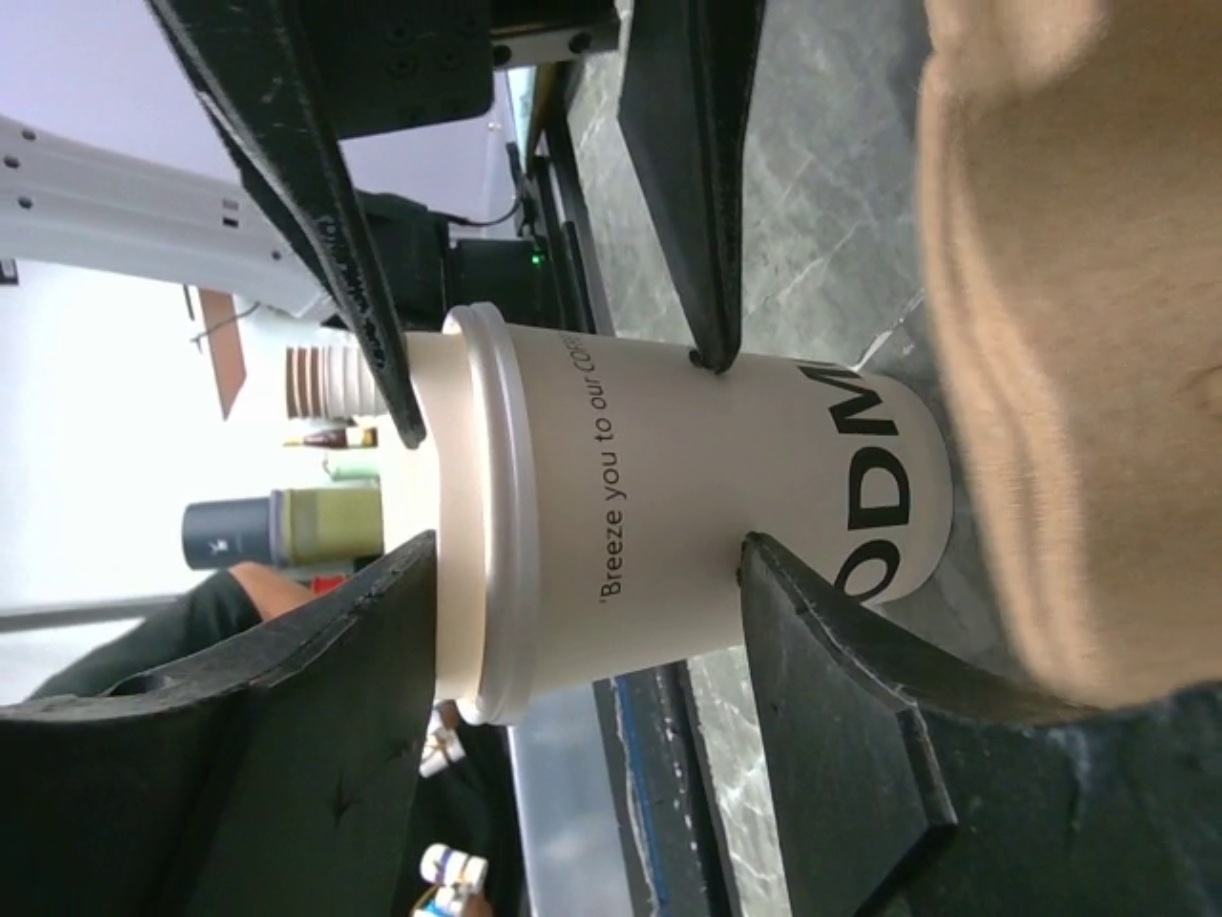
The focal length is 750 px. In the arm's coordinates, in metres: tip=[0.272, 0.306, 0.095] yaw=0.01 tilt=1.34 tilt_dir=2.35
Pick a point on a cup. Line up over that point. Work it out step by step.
Cup: pixel (604, 469)
Spot straight below the gripper: (855, 528)
Error right in the image ≈ 0.010 m, ignoring height (the point only appears left of the landing spot because of the viewpoint)
Error up in the image ≈ 0.018 m
Image right, in the arm's axes = (cos(yaw), sin(yaw)) = (cos(0.01), sin(0.01)) = (1.000, 0.010)
Image up, in the arm's axes = (-sin(yaw), cos(yaw)) = (-0.010, 1.000)
Move = error right · image right + error up · image up = 0.010 · (1.000, 0.010) + 0.018 · (-0.010, 1.000) = (0.010, 0.018) m
Target = tip + move = (0.272, 0.306) + (0.010, 0.018) = (0.282, 0.324) m
Distance to move = √(0.010² + 0.018²) = 0.021 m
Lined up before the move (within 0.02 m)? 0.021 ≥ 0.02, so no
